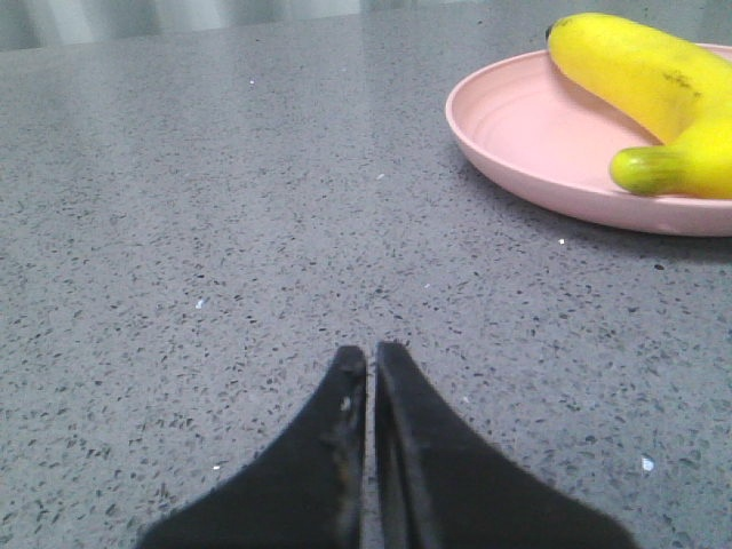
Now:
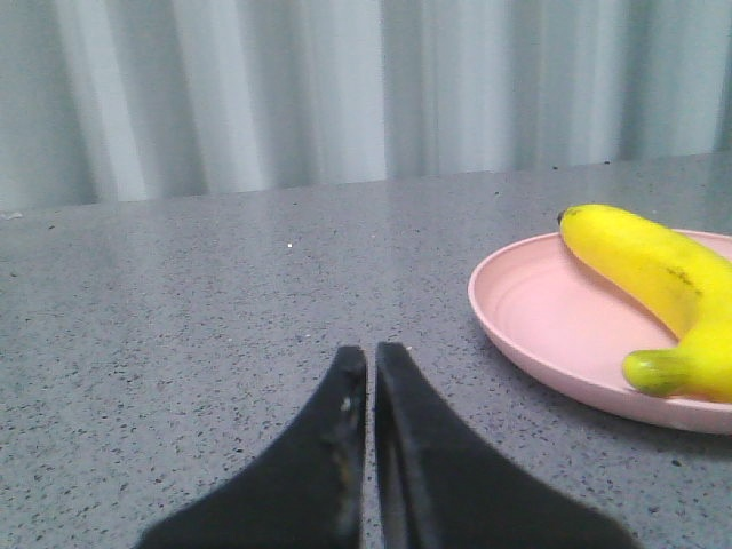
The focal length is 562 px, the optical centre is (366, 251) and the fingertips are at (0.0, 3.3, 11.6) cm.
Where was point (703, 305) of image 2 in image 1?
[702, 106]
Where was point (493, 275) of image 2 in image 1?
[473, 96]
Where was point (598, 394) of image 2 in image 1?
[581, 201]
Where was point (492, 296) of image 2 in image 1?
[472, 118]
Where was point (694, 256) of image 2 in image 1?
[693, 58]
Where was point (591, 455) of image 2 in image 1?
[570, 264]
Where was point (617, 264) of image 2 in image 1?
[608, 77]
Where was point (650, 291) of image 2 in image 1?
[643, 102]
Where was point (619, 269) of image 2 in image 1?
[611, 82]
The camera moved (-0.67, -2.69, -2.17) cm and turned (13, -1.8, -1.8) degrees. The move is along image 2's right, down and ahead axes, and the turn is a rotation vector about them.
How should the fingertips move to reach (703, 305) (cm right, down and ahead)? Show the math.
Match in image 1: (702, 106)
Lens distortion: small
Corrected for the turn = (702, 106) rotated by (-13, 1.8, 1.8) degrees = (718, 246)
Shift in y = 246 - 305 = -59 px
Pixels from centre = 246 - 251 = -5 px
Depth = (focal length × move down - pixels from centre × move ahead) / shift = (562 × (-2.69) - (-5) × (-2.17)) / (-59) = (-1511.78 - 10.85) / (-59) = -1522.63 / (-59) = 25.8 cm
Right of the camera ≈ 15.3 cm
Down from the camera ≈ 2.4 cm
From the fingertips = (right, down, depth) - fingertips = (15.3, 2.4, 25.8) - (0.0, 3.3, 11.6) = (15.3, -0.9, 14.2) cm
Between the fingers? no
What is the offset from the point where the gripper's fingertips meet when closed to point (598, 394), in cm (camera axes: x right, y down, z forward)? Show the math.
Match in image 1: (581, 201)
Lens distortion: small
Corrected for the turn = (581, 201) rotated by (-13, 1.8, 1.8) degrees = (603, 337)
Shift in y = 337 - 394 = -57 px
Pixels from centre = 337 - 251 = 86 px
Depth = (focal length × move down - pixels from centre × move ahead) / shift = (562 × (-2.69) - 86 × (-2.17)) / (-57) = (-1511.78 - (-186.62)) / (-57) = -1325.16 / (-57) = 23.2 cm
Right of the camera = (x - centre x) × depth / focal length = (598 - 366) × 23.2 / 562 = 9.6 cm
Down from the camera = (y - centre y) × depth / focal length = (394 - 251) × 23.2 / 562 = 5.9 cm
From the fingertips = (right, down, depth) - fingertips = (9.6, 5.9, 23.2) - (0.0, 3.3, 11.6) = (9.6, 2.6, 11.6) cm
Between the fingers? no
